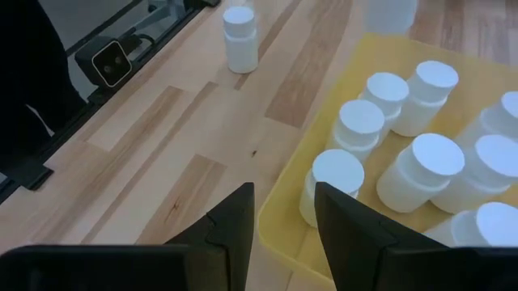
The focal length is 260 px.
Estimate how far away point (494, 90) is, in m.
0.271
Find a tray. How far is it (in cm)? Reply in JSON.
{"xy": [387, 53], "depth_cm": 28.7}
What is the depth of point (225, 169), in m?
0.265
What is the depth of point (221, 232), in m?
0.064
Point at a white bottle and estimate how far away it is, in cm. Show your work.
Location: (432, 82)
Endpoints: (400, 134), (443, 64)
Size in the image = sqrt((443 - 400)^2 + (134 - 64)^2) = 82 px
Real size: about 7.6 cm
Distance from the camera = focal length * real size / size in the image = 260 * 7.6 / 82 = 24.1 cm
